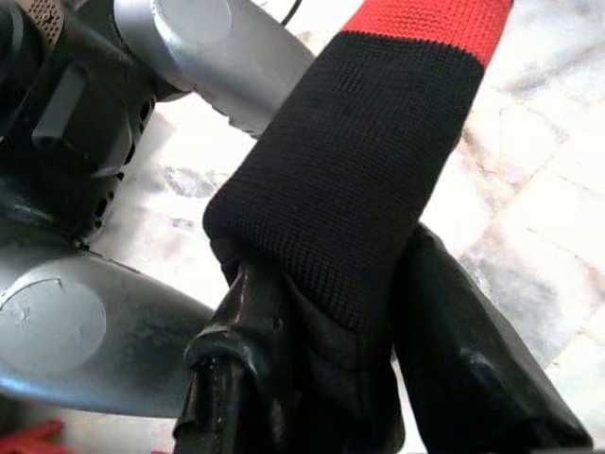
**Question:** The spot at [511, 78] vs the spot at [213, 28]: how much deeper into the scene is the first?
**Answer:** 0.670 m

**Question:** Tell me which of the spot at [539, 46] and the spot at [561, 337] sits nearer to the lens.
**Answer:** The spot at [561, 337]

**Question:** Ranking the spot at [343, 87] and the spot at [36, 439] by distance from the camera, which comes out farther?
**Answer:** The spot at [36, 439]

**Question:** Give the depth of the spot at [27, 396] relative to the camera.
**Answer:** 0.204 m

